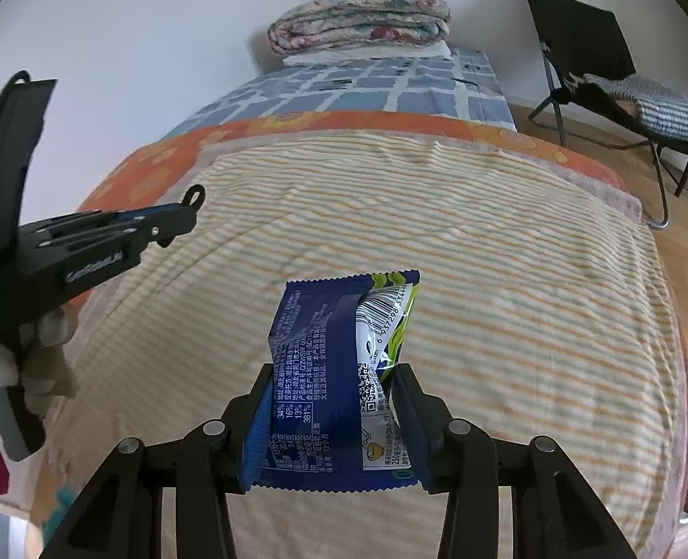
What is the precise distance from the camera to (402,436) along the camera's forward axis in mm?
88

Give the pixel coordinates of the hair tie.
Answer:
(195, 194)

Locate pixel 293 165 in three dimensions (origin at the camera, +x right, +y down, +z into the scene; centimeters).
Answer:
(-5.7, -13.3, 32.4)

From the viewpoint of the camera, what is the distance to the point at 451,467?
6.0cm

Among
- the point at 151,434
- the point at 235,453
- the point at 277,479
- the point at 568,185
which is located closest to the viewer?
the point at 235,453

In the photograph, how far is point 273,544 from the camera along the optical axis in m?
0.11

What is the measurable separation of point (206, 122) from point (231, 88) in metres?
0.44

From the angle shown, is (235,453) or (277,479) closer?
(235,453)

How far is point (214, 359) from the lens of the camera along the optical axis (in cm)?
19.1

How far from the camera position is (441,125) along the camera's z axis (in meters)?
0.39

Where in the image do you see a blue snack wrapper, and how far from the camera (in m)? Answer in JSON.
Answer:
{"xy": [328, 359], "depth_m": 0.097}

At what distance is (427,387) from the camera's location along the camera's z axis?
0.16 meters

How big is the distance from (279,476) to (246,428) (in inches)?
1.36

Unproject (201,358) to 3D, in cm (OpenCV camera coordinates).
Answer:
(-10.3, 5.7, 19.3)

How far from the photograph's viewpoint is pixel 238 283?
9.00 inches

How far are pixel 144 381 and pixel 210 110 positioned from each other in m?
0.91

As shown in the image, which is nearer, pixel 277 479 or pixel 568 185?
pixel 277 479

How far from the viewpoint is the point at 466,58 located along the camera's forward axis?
33.59 inches

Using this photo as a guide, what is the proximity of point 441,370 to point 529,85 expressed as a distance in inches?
64.52
